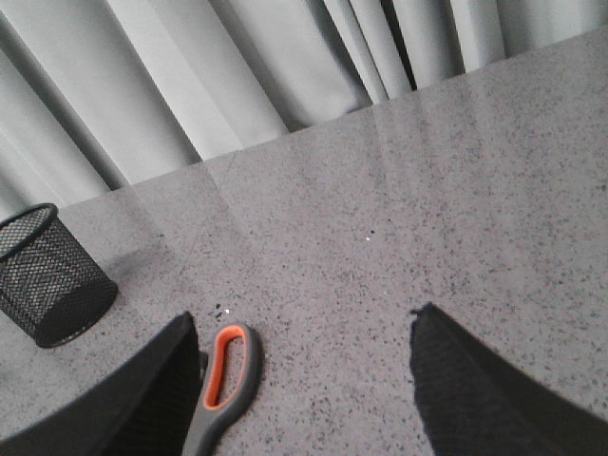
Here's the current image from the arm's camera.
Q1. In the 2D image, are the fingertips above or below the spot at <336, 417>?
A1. Above.

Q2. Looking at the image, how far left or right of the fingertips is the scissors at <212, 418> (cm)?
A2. Left by 5.3cm.

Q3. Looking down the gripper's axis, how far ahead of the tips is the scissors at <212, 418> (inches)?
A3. 4.3in.

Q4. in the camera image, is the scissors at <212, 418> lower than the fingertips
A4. Yes.

